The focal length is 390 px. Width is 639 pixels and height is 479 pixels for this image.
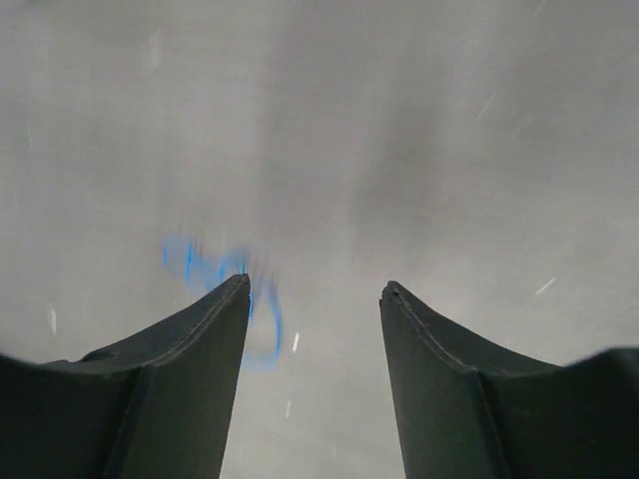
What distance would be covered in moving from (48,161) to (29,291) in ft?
0.48

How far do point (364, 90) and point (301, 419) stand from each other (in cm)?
25.1

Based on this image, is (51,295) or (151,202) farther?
(51,295)

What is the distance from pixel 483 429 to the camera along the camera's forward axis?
0.06m

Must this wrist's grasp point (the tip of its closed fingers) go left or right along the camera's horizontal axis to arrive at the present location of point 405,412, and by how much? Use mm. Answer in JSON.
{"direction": "right", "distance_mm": 26}

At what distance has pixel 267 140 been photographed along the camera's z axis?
0.880ft

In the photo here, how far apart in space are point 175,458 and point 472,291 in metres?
0.20

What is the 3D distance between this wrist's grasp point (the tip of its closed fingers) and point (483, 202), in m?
0.13

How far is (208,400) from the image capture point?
96 mm

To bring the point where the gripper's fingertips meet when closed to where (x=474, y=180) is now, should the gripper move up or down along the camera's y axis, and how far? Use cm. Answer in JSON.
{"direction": "up", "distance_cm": 5.2}

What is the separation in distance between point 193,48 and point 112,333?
26.8 cm

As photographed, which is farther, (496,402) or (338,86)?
(338,86)

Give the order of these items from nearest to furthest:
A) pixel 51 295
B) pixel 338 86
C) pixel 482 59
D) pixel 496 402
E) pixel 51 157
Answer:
pixel 496 402 < pixel 482 59 < pixel 338 86 < pixel 51 157 < pixel 51 295

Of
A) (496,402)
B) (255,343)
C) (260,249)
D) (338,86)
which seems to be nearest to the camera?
(496,402)

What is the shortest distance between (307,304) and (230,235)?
78 millimetres

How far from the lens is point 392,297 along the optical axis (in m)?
0.13

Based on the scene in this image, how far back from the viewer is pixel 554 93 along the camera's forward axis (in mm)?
203

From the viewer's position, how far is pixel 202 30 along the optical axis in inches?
10.52

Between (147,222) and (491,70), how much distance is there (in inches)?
10.77

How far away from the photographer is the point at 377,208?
25.1 cm

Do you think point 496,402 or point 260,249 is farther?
point 260,249

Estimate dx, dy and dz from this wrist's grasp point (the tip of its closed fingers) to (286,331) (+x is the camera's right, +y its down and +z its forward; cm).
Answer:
(-2.4, 5.3, 14.9)

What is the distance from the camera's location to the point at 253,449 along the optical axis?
33.8 cm

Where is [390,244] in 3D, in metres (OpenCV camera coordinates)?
(0.045, 0.004, 0.254)

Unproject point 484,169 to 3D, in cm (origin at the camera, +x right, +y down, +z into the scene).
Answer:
(9.4, -4.0, 22.3)

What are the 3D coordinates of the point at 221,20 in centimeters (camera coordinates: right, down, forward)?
(-6.7, -14.7, 26.1)

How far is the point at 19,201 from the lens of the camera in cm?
37.6
